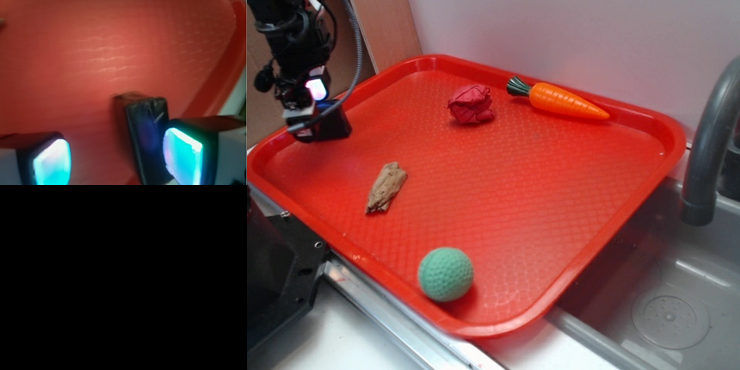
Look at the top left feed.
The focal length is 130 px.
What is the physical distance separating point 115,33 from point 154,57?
40 millimetres

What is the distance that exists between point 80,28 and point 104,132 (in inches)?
3.43

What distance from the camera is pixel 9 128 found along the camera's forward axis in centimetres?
9.2

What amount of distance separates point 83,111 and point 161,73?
2.98 inches

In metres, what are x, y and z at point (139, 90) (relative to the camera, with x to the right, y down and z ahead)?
(0.020, -0.003, 0.111)

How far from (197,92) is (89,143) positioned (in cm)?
11.4

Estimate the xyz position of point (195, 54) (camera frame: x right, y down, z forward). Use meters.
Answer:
(0.077, -0.039, 0.121)

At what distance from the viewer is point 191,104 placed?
4.84 inches

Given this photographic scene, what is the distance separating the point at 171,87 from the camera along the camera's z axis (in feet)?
0.387

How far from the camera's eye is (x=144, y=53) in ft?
0.361

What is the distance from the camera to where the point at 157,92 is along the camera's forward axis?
11.5 centimetres

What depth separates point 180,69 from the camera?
119mm

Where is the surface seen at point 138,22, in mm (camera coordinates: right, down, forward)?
(18, -62, 107)

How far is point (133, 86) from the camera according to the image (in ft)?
0.360

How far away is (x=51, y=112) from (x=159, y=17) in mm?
123

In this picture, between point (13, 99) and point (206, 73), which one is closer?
point (13, 99)

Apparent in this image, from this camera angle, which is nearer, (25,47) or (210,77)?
(25,47)

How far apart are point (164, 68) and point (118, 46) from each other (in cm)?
4.6

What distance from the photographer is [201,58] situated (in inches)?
4.86

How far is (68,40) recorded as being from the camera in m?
0.096

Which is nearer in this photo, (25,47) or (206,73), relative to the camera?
(25,47)
